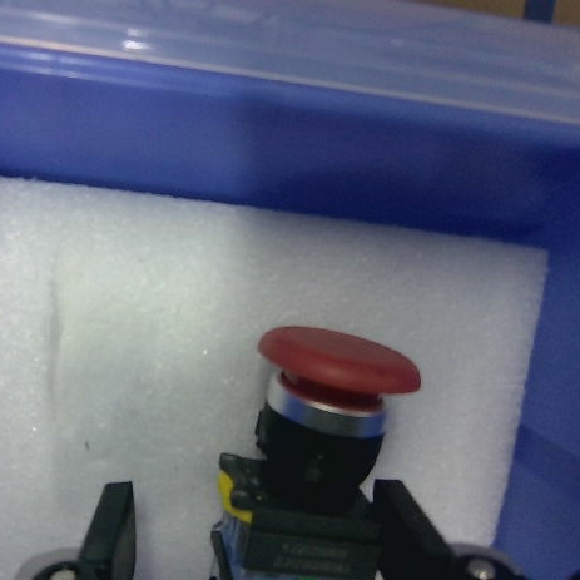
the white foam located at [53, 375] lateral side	left
